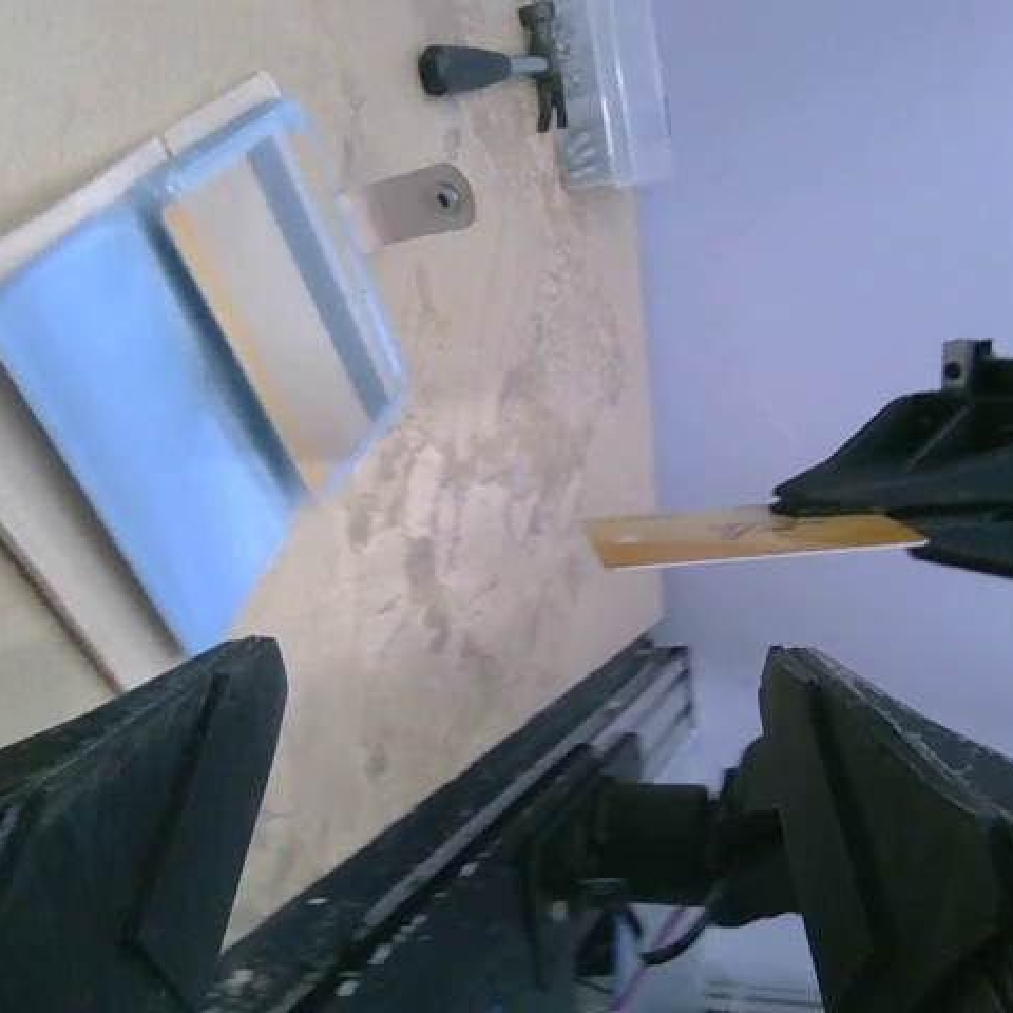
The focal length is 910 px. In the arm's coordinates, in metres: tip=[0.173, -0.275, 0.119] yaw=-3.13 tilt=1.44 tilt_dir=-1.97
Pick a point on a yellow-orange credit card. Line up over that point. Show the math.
Yellow-orange credit card: at (712, 547)
Where the gripper would land: (8, 681)
Gap right in the image ≈ 0.103 m
Gap up in the image ≈ 0.045 m
Image right, in the arm's axes = (cos(yaw), sin(yaw)) = (cos(-3.13), sin(-3.13)) = (-1.000, -0.012)
Image up, in the arm's axes = (-sin(yaw), cos(yaw)) = (0.012, -1.000)
Move = gap right · image right + gap up · image up = 0.103 · (-1.000, -0.012) + 0.045 · (0.012, -1.000) = (-0.102, -0.046) m
New position = tip + move = (0.173, -0.275) + (-0.102, -0.046) = (0.071, -0.321) m
Length of the move = √((-0.102)² + (-0.046)²) = 0.112 m
Lined up already (within 0.02 m)? 0.112 ≥ 0.02, so no
